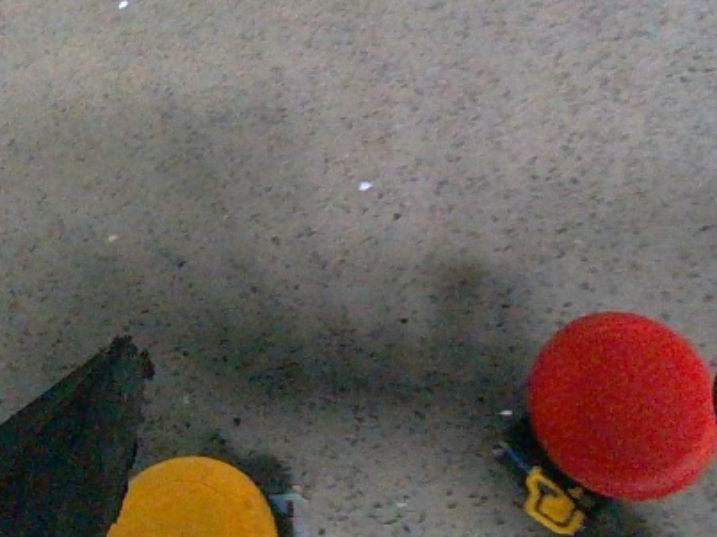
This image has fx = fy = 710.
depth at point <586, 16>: 0.287 m
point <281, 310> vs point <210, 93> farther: Point <210, 93>
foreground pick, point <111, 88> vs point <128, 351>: Point <128, 351>
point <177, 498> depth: 0.146 m
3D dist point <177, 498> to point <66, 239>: 0.152 m
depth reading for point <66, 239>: 0.266 m
